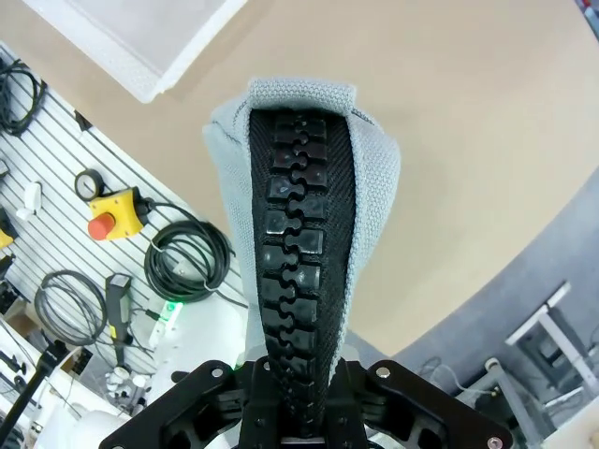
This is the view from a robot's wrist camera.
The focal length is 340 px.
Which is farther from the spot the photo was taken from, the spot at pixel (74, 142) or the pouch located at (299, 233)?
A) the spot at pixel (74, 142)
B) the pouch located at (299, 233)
A) the spot at pixel (74, 142)
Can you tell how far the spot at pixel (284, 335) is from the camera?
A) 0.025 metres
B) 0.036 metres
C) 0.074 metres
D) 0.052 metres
C) 0.074 metres
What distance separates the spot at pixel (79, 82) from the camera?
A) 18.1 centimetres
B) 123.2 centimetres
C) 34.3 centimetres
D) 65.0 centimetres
C) 34.3 centimetres
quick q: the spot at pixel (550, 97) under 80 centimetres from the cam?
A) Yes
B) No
A) Yes
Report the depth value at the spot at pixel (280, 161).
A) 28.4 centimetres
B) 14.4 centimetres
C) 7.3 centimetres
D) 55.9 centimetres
C) 7.3 centimetres
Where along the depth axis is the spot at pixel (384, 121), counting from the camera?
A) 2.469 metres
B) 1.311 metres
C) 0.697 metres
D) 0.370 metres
D) 0.370 metres
